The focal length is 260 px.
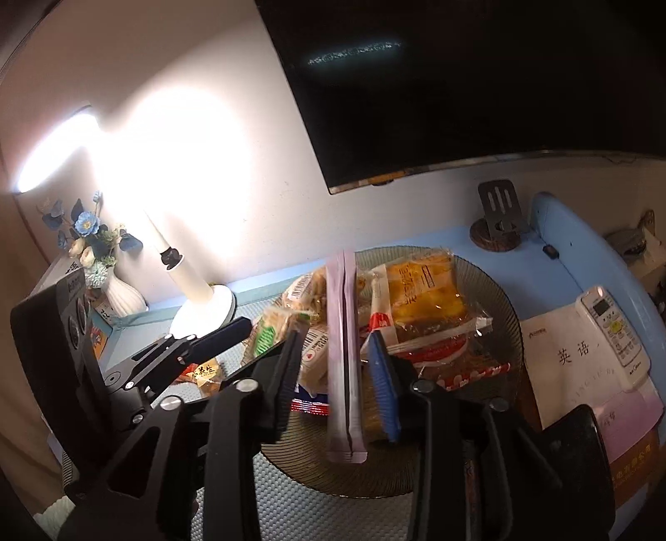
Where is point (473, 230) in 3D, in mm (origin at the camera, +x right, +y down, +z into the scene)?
(236, -74, 383)

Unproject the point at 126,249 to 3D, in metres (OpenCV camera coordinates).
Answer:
(-0.457, -0.055, 0.433)

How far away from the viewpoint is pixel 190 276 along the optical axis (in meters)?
0.407

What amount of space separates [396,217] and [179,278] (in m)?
0.388

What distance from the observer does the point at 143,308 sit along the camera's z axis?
21.07 inches

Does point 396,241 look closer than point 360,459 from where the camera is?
No

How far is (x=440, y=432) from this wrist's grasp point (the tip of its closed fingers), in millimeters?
81

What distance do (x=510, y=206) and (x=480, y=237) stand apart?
73 mm

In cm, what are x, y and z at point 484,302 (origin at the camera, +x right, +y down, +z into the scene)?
(14.1, 2.6, 20.9)

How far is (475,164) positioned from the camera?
240 mm

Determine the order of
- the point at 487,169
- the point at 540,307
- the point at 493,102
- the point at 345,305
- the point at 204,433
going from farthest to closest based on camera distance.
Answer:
the point at 487,169, the point at 540,307, the point at 493,102, the point at 345,305, the point at 204,433

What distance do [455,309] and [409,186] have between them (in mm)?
254

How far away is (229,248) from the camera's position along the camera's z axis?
45.9 centimetres

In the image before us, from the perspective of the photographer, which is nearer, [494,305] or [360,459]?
[360,459]

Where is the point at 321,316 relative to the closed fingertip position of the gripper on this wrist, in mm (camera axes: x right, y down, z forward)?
(-12, 1, 102)

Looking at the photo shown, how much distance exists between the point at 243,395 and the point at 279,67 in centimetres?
37.8

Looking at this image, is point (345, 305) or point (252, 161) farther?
point (252, 161)

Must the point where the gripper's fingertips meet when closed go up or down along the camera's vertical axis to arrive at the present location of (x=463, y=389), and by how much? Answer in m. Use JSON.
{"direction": "down", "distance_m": 0.052}

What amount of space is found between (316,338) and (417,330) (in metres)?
0.088

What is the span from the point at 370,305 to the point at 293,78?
0.769ft

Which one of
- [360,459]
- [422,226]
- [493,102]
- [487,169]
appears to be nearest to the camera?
[360,459]

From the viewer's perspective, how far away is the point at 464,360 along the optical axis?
16.9 cm

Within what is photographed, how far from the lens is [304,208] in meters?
0.405

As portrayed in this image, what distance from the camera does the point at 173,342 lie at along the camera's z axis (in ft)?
0.540

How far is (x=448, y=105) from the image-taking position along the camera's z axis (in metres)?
0.200

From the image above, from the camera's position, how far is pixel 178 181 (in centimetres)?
37.0

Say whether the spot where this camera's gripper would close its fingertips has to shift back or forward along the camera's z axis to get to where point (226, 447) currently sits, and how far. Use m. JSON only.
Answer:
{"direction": "back", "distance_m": 0.080}
